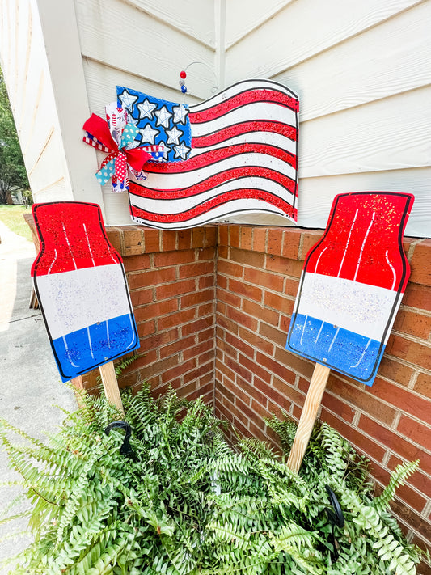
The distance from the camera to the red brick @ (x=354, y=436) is 77 centimetres.
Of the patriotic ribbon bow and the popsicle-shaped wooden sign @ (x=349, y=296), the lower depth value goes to the popsicle-shaped wooden sign.
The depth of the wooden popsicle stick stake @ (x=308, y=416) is 72 centimetres.
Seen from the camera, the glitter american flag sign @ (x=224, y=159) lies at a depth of 84 centimetres.
